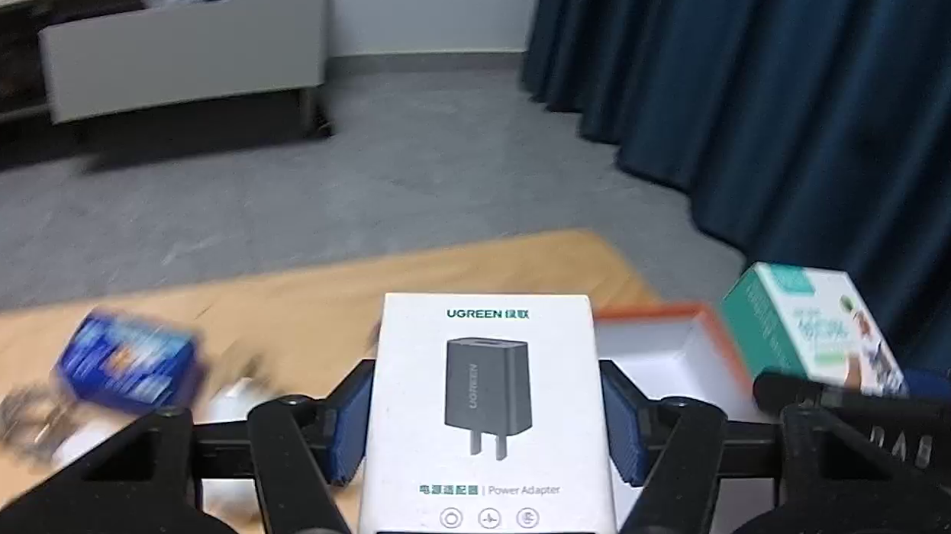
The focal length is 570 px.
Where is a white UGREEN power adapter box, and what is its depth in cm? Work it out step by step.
Position in the image: (486, 409)
Opposite edges: (368, 423), (605, 423)
Apparent size = 605 − 368 = 237 px
True size ≈ 4.6 cm
Distance = focal length × true size ÷ apparent size = 570 × 4.6 ÷ 237 = 11.1 cm
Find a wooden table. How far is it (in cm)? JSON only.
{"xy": [305, 303], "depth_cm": 33.4}
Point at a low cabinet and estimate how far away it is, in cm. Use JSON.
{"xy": [185, 52], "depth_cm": 100.5}
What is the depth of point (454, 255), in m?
0.391
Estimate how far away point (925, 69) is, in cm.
75.1
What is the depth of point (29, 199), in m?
0.883
